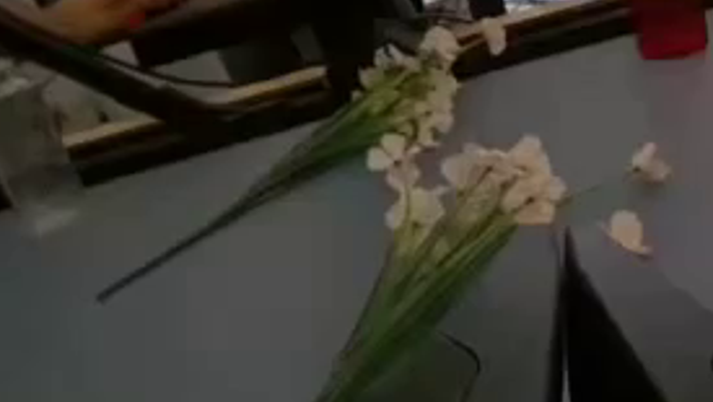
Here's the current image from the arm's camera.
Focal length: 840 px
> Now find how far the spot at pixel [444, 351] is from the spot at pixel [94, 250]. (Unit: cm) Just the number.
59.2
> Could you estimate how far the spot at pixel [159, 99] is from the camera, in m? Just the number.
0.748
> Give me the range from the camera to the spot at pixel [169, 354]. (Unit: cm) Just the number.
47.3
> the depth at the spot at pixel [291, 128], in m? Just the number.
0.756
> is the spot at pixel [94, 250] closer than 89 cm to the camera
Yes.
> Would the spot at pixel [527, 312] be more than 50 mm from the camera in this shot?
Yes.
